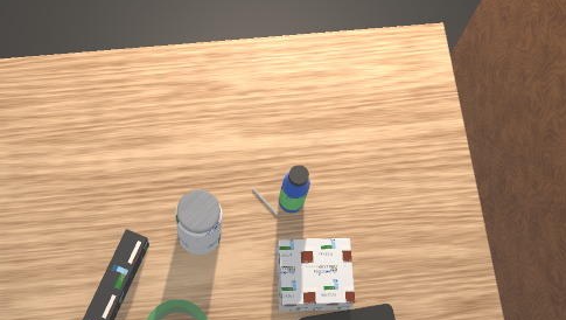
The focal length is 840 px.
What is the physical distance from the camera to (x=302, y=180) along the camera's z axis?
1265 millimetres

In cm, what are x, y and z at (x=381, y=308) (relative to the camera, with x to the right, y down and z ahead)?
(15.4, 23.3, 132.5)

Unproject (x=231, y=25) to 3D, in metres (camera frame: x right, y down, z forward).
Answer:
(-0.150, -0.391, 2.465)

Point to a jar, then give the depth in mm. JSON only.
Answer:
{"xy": [198, 222], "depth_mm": 1223}

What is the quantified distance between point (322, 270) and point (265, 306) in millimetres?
112

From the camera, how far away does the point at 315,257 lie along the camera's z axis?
129.5 centimetres

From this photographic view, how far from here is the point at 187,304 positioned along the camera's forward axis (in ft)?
4.140

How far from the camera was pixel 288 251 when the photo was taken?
1.295 meters

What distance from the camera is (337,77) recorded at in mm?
1473

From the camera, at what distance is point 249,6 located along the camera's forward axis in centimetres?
249.1

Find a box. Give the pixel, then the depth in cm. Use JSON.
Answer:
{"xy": [315, 275], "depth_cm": 128.5}

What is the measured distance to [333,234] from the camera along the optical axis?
4.499 feet

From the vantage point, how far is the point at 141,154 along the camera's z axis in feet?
4.571
